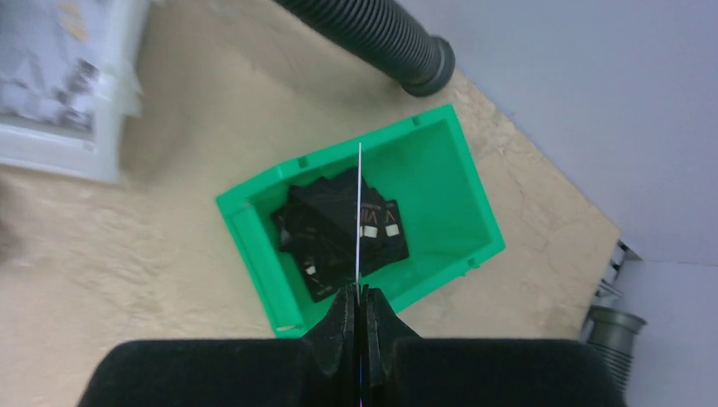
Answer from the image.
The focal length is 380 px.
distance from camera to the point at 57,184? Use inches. 10.2
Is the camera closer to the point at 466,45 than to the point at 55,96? Nope
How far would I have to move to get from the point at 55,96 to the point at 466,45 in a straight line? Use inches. 13.0
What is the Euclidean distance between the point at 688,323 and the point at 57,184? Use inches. 23.3
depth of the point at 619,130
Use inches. 13.2
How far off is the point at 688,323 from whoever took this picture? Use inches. 15.4
